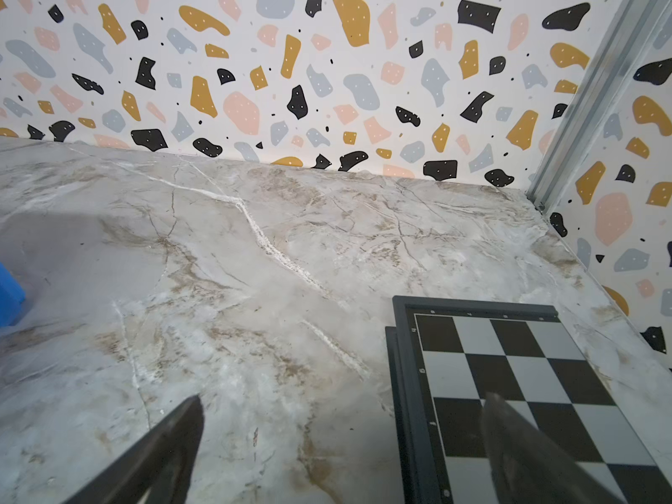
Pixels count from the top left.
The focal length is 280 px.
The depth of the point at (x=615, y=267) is 348 mm.
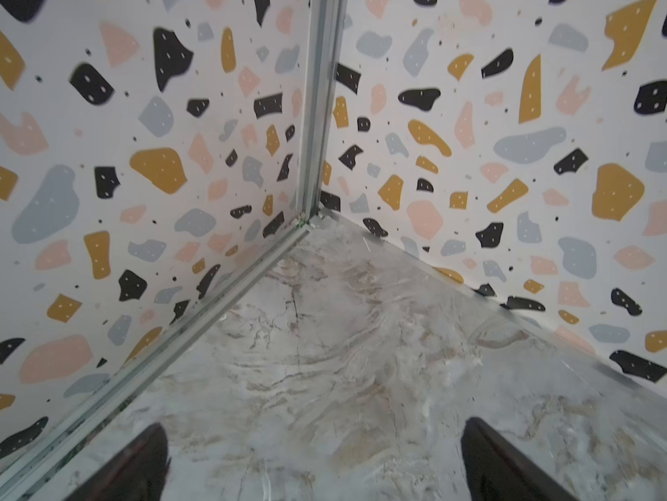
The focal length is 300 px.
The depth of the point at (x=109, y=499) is 61 mm.
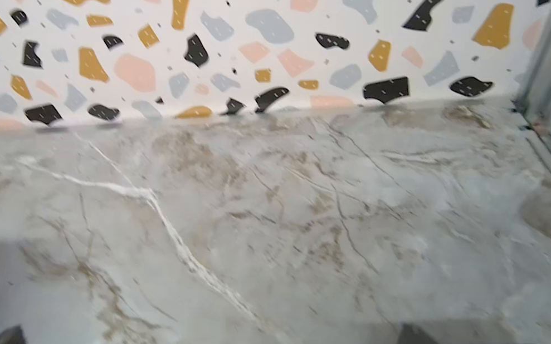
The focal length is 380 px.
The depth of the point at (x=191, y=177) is 432 mm.
